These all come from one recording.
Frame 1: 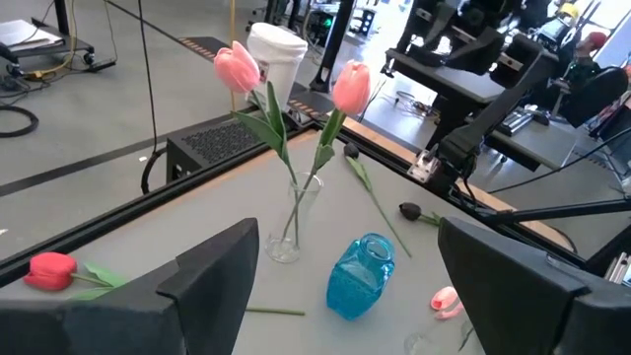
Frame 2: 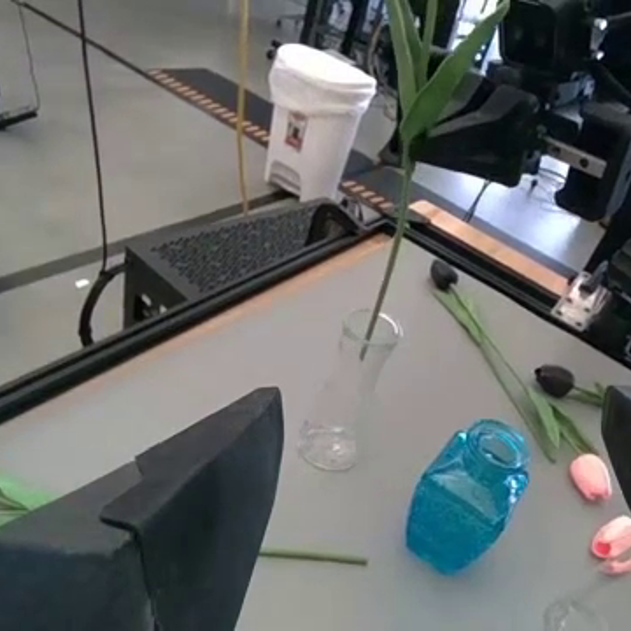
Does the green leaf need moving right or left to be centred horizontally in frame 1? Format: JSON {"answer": "right"}
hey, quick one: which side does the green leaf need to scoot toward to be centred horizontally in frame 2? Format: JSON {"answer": "left"}
